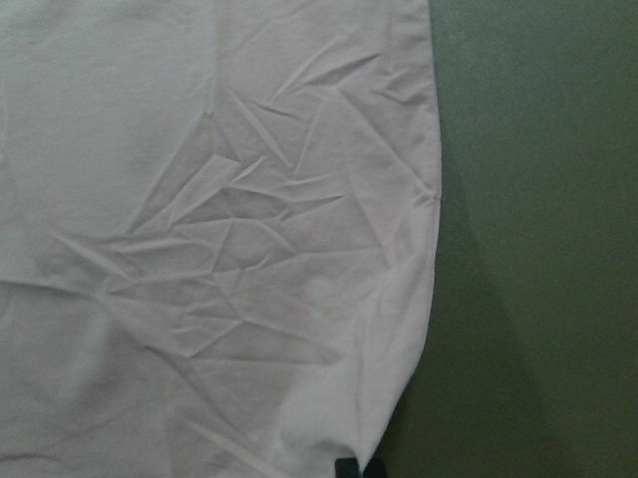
Query: If I'm looking through this camera, how far away is pixel (x=623, y=313)?
Result: roughly 8.0 inches
Query: What's the distance from my viewpoint to pixel (x=462, y=141)?
Result: roughly 8.8 inches
Query: camera to pixel (x=497, y=290) distance pls
Result: roughly 8.3 inches
Query: Let me know the depth of pixel (x=258, y=159).
Result: roughly 9.2 inches
Query: Less than 20 inches from the camera: is that where pixel (x=207, y=17) is? (Y/N)
Result: Y
Query: Check whether the distance from the camera to pixel (x=311, y=135) is below 15 inches. (Y/N)
Result: Y
Query: Could you estimate how far pixel (x=251, y=50) is from the camera?
Result: roughly 9.5 inches
Query: How far is it from pixel (x=258, y=159) over to pixel (x=311, y=135)?
Result: roughly 1.2 inches
